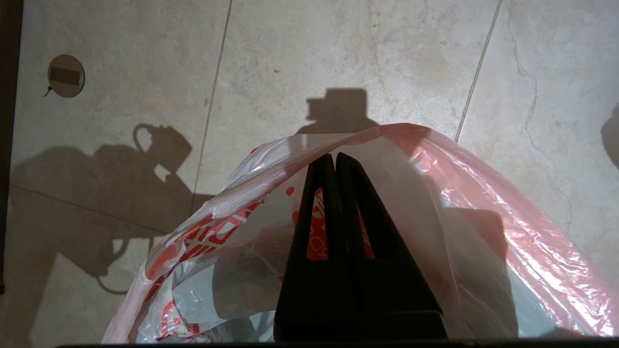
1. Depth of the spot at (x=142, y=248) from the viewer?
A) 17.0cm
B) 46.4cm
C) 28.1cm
B)
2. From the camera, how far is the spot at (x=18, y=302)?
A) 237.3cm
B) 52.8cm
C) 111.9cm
B)
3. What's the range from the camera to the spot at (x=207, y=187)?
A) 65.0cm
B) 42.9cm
B)
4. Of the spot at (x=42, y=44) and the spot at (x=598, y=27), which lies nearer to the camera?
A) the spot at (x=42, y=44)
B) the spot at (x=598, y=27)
B)
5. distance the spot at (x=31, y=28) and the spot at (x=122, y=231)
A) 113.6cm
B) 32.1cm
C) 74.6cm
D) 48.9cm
B)
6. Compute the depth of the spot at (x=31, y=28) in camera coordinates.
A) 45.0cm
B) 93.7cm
A)
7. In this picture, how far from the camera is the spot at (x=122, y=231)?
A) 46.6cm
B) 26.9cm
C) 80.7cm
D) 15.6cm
A)
